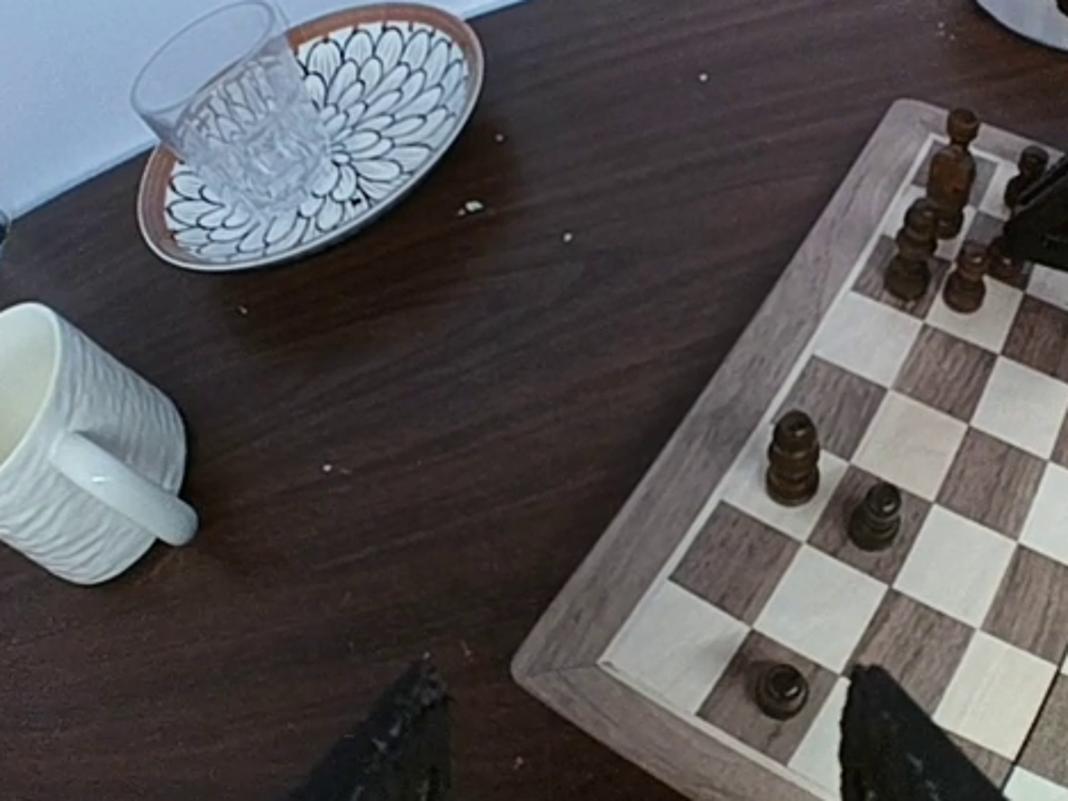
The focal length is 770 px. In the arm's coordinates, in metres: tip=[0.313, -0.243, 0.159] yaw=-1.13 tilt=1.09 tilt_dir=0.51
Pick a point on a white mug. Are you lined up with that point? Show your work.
White mug: pixel (53, 446)
Going straight down, the gripper lands at: (702, 762)
Offset right in the picture: about -0.229 m
Offset up in the picture: about 0.079 m
Picture right, in the arm's axes = (cos(yaw), sin(yaw)) = (cos(-1.13), sin(-1.13)) = (0.427, -0.904)
Picture up, in the arm's axes = (-sin(yaw), cos(yaw)) = (0.904, 0.427)
Move = offset right * picture right + offset up * picture up = -0.229 * (0.427, -0.904) + 0.079 * (0.904, 0.427) = (-0.026, 0.241) m
Target = tip + move = (0.313, -0.243) + (-0.026, 0.241) = (0.287, -0.002) m
Distance to move = sqrt((-0.026)^2 + 0.241^2) = 0.242 m
Lined up (within 0.02 m)? 0.242 >= 0.02, so no
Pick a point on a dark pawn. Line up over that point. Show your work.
Dark pawn: pixel (966, 284)
Going straight down, the gripper lands at: (702, 762)
Offset right in the picture: about 0.098 m
Offset up in the picture: about 0.146 m
Picture right, in the arm's axes = (cos(yaw), sin(yaw)) = (cos(-1.13), sin(-1.13)) = (0.427, -0.904)
Picture up, in the arm's axes = (-sin(yaw), cos(yaw)) = (0.904, 0.427)
Move = offset right * picture right + offset up * picture up = 0.098 * (0.427, -0.904) + 0.146 * (0.904, 0.427) = (0.174, -0.026) m
Target = tip + move = (0.313, -0.243) + (0.174, -0.026) = (0.487, -0.269) m
Distance to move = sqrt(0.174^2 + (-0.026)^2) = 0.176 m
Lined up before moving (within 0.02 m)? 0.176 >= 0.02, so no
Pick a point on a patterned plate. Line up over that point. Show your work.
Patterned plate: pixel (393, 69)
Going straight down, the gripper lands at: (702, 762)
Offset right in the picture: about -0.167 m
Offset up in the picture: about 0.352 m
Picture right, in the arm's axes = (cos(yaw), sin(yaw)) = (cos(-1.13), sin(-1.13)) = (0.427, -0.904)
Picture up, in the arm's axes = (-sin(yaw), cos(yaw)) = (0.904, 0.427)
Move = offset right * picture right + offset up * picture up = -0.167 * (0.427, -0.904) + 0.352 * (0.904, 0.427) = (0.247, 0.301) m
Target = tip + move = (0.313, -0.243) + (0.247, 0.301) = (0.560, 0.058) m
Distance to move = sqrt(0.247^2 + 0.301^2) = 0.389 m
Lined up before moving (within 0.02 m)? 0.389 >= 0.02, so no
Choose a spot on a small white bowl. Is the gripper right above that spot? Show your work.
Small white bowl: pixel (1016, 1)
Going straight down, the gripper lands at: (702, 762)
Offset right in the picture: about 0.188 m
Offset up in the picture: about 0.340 m
Picture right, in the arm's axes = (cos(yaw), sin(yaw)) = (cos(-1.13), sin(-1.13)) = (0.427, -0.904)
Picture up, in the arm's axes = (-sin(yaw), cos(yaw)) = (0.904, 0.427)
Move = offset right * picture right + offset up * picture up = 0.188 * (0.427, -0.904) + 0.340 * (0.904, 0.427) = (0.388, -0.025) m
Target = tip + move = (0.313, -0.243) + (0.388, -0.025) = (0.701, -0.268) m
Distance to move = sqrt(0.388^2 + (-0.025)^2) = 0.389 m
Lined up (within 0.02 m)? 0.389 >= 0.02, so no
